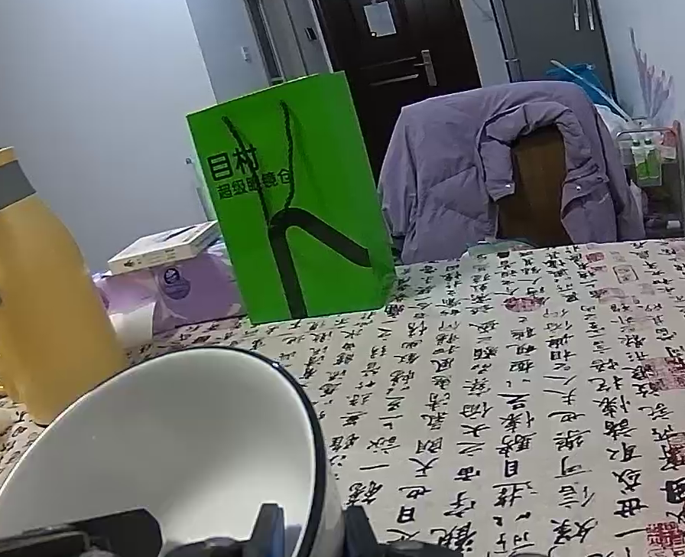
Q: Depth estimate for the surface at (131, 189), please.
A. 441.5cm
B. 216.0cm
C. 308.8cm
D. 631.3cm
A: C
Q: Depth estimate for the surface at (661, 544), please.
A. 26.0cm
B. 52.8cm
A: A
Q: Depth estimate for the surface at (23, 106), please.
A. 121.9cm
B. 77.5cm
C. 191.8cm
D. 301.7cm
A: D
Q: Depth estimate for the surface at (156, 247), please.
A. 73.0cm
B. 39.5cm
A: A
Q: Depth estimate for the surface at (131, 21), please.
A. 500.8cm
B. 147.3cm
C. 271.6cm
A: C
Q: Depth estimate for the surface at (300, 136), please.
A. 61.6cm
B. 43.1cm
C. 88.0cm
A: A
